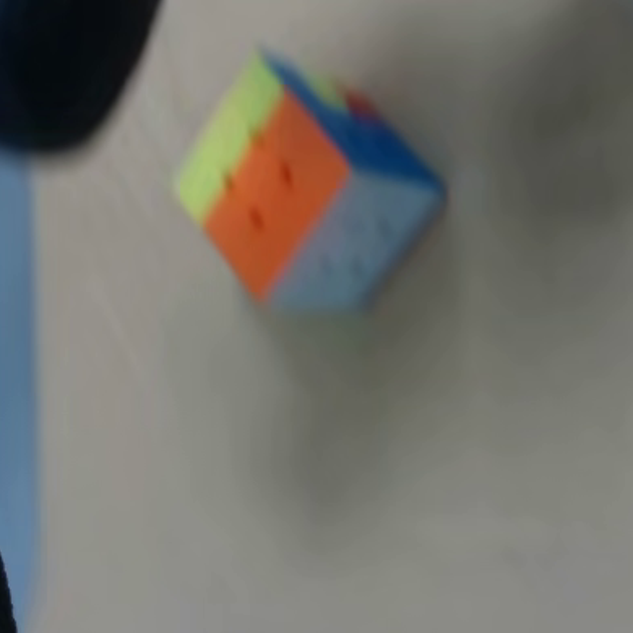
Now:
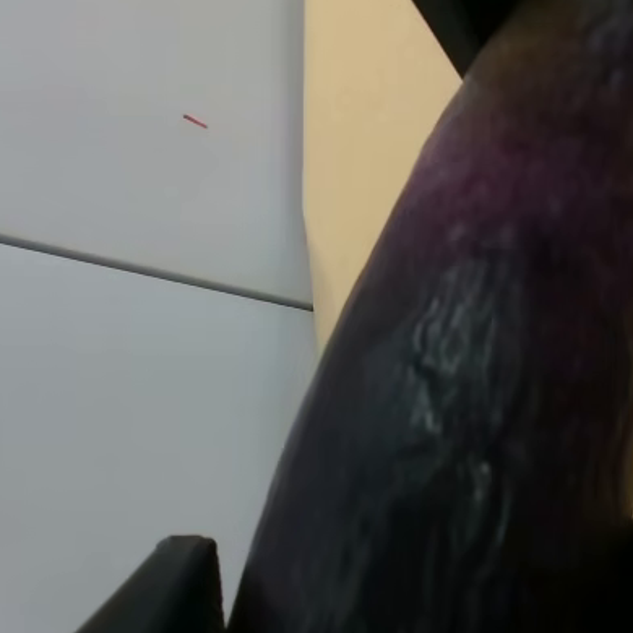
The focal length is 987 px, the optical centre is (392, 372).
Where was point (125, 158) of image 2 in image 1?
out of view
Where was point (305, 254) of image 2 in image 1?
out of view
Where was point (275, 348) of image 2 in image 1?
out of view
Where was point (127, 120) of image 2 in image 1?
out of view
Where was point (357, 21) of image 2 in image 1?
out of view
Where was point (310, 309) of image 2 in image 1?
out of view
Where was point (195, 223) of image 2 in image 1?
out of view
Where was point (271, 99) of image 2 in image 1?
out of view
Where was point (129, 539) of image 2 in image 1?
out of view
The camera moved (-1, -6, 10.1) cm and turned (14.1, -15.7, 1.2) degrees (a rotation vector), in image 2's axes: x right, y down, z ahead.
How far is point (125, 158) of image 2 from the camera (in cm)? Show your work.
In image 1: out of view, so can't triangulate
Estimated depth ≈ 41.2 cm
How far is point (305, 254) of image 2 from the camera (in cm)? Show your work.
In image 1: out of view, so can't triangulate
Estimated depth ≈ 45.7 cm
